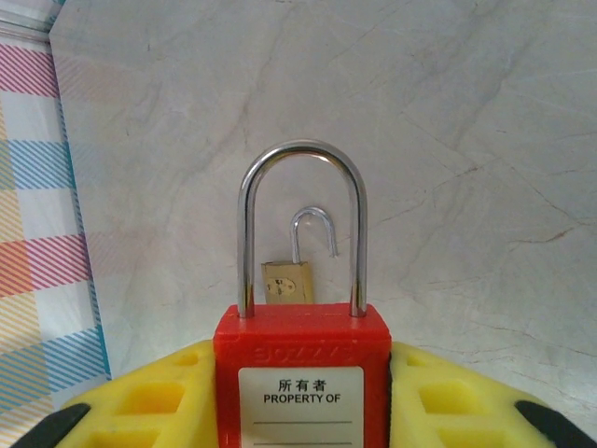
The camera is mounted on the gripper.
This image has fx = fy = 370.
From the viewpoint of this photo, the red padlock located at (301,359) is 7.9 centimeters away.
The scene depth at the surface at (135,68) is 45.0 centimeters.
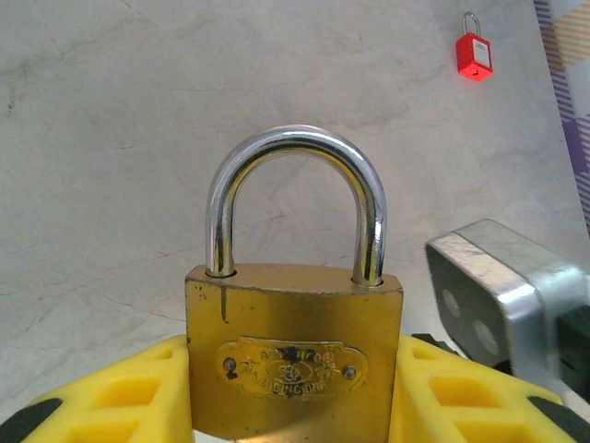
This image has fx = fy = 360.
From the viewpoint of this photo, the brass padlock located at (295,319) is 7.2 centimeters away.
The scene depth at the red padlock located at (473,54) is 42.8 centimeters.
